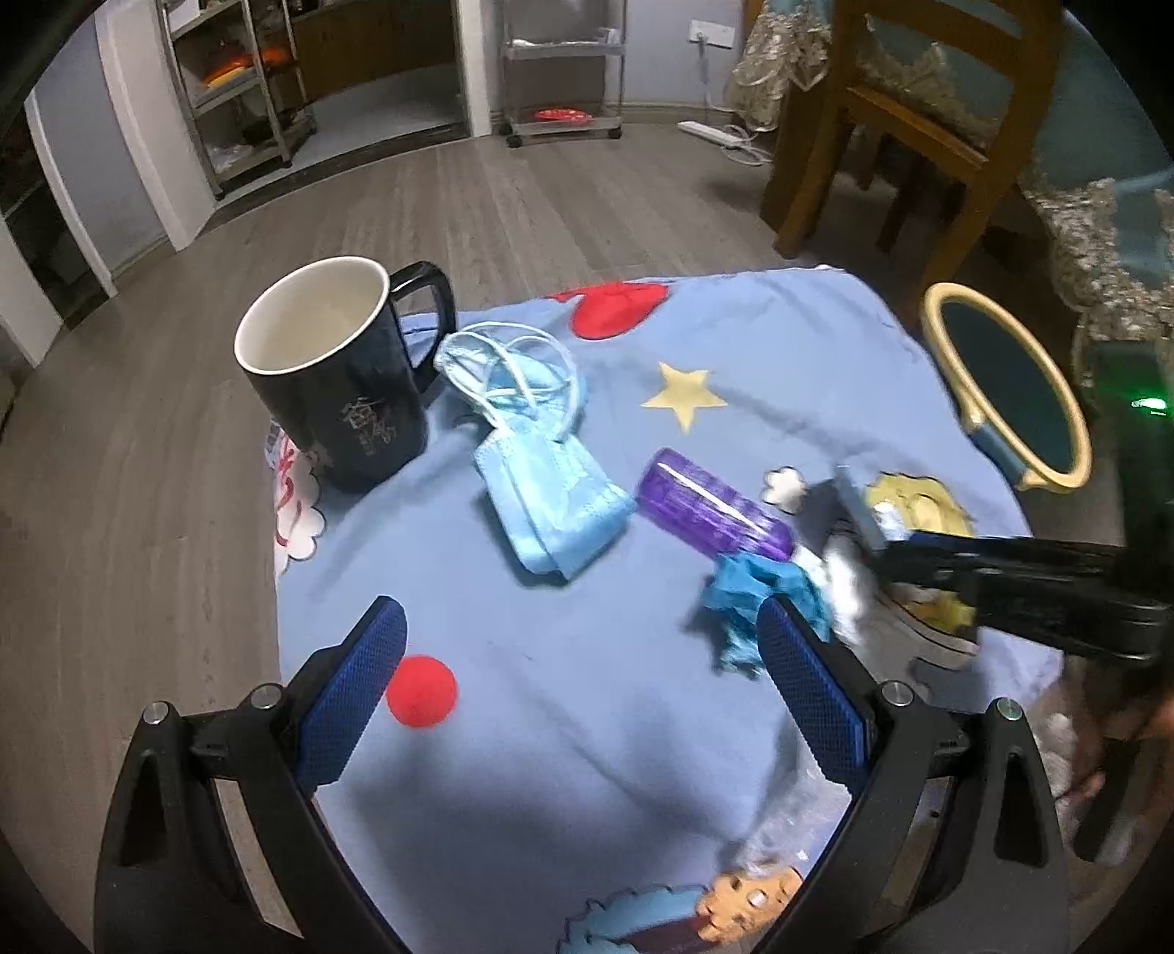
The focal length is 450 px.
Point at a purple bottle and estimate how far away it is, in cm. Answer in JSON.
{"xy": [682, 498], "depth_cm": 22.8}
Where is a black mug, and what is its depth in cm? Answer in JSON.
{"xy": [365, 395], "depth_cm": 18.7}
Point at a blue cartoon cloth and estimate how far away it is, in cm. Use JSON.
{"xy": [596, 773], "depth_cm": 18.0}
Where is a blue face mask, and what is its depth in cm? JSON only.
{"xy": [556, 505], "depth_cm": 20.8}
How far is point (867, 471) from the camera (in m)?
0.26
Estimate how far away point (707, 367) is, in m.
0.30
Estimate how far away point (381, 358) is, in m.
0.18
